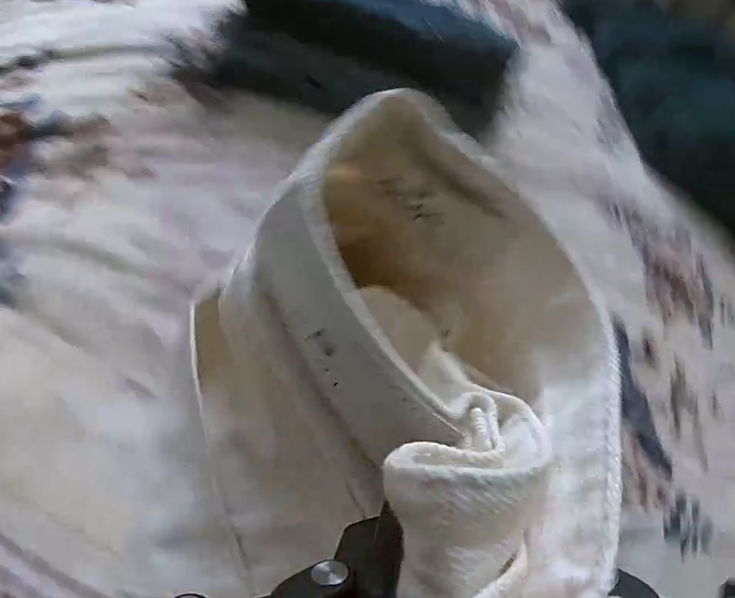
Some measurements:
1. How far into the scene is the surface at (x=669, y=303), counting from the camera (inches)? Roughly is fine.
18 in, roughly.
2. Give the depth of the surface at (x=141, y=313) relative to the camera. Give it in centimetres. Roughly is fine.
It's 30 cm away.
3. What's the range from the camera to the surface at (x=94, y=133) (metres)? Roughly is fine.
The surface at (x=94, y=133) sits about 0.39 m away.
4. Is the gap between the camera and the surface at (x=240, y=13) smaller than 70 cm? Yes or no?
Yes.
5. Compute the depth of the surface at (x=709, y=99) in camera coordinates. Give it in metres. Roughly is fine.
Around 0.54 m.
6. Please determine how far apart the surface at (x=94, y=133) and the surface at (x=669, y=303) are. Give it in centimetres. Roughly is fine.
Around 63 cm.
